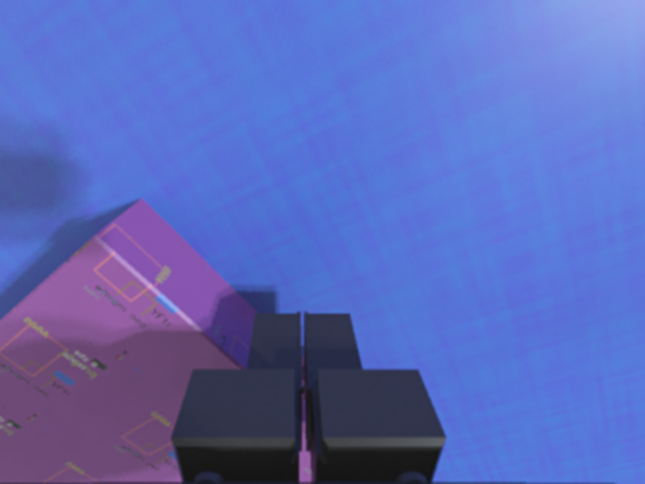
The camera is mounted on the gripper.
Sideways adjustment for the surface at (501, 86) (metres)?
0.055 to the right

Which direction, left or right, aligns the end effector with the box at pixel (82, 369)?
left

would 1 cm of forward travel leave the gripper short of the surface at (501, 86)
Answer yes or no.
Yes.

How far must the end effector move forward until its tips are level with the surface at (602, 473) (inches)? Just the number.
0.7

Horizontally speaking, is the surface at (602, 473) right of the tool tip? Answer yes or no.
Yes.

